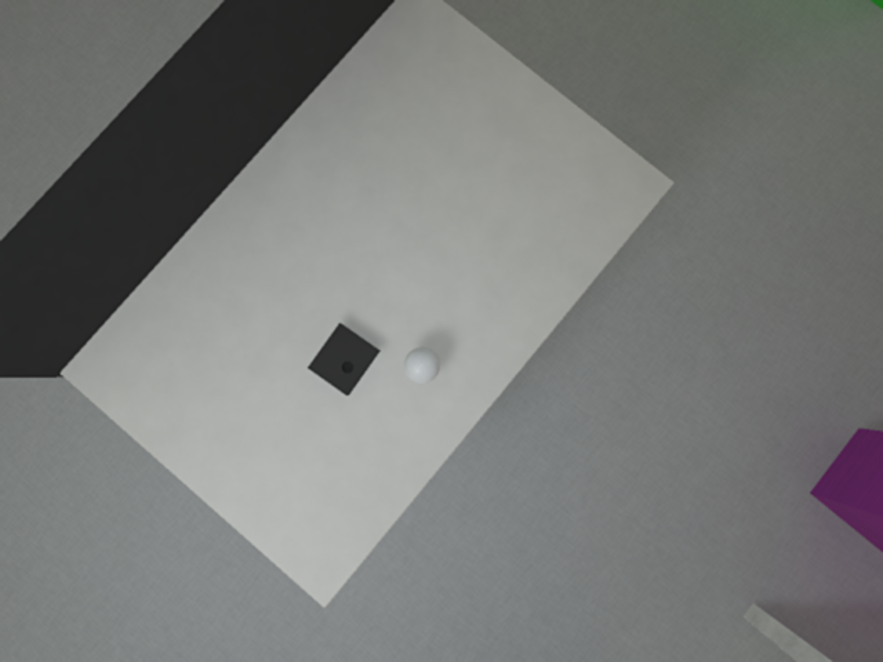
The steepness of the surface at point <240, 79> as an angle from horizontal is 90°.
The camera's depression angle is 85°.
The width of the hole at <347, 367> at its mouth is 0.02 m.
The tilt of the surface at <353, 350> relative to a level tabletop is 0°.
